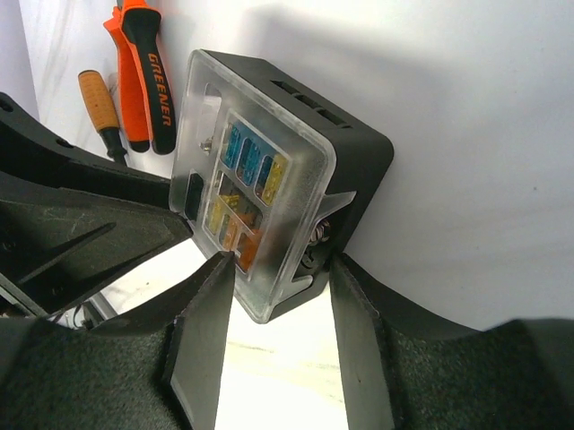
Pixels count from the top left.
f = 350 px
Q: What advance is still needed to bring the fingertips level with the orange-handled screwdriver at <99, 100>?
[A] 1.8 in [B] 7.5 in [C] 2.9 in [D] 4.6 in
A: [B] 7.5 in
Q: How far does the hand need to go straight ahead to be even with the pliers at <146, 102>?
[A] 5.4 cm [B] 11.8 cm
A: [B] 11.8 cm
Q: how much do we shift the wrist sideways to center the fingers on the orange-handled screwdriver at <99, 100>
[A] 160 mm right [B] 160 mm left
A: [B] 160 mm left
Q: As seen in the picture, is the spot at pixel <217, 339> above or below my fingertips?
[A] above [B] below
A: [B] below
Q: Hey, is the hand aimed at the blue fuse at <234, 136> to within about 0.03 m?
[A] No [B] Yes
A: [A] No
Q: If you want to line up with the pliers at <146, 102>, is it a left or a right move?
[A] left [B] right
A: [A] left
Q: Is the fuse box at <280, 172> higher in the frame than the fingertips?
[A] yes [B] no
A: [A] yes
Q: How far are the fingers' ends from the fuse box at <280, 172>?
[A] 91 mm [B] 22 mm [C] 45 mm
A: [C] 45 mm
